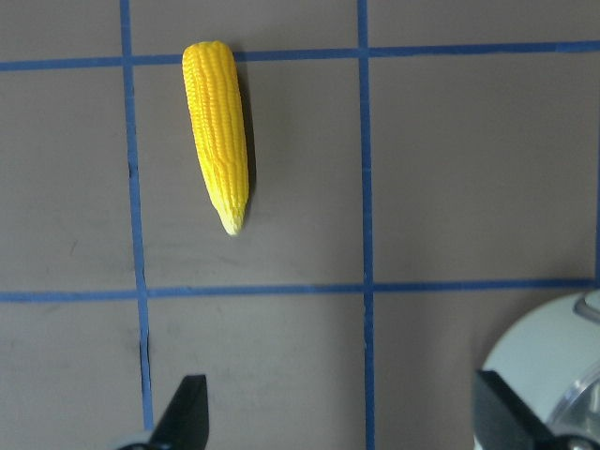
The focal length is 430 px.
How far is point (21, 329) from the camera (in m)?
0.465
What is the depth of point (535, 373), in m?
0.354
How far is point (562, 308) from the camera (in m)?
0.395
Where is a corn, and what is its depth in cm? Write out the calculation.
Position in the image: (209, 65)
Endpoints: (205, 42), (234, 234)
Apparent size = √((234 - 205)² + (234 - 42)²) = 194 px
Real size ≈ 18.2 cm
Depth = focal length · real size / apparent size = 430 · 18.2 / 194 = 40.3 cm
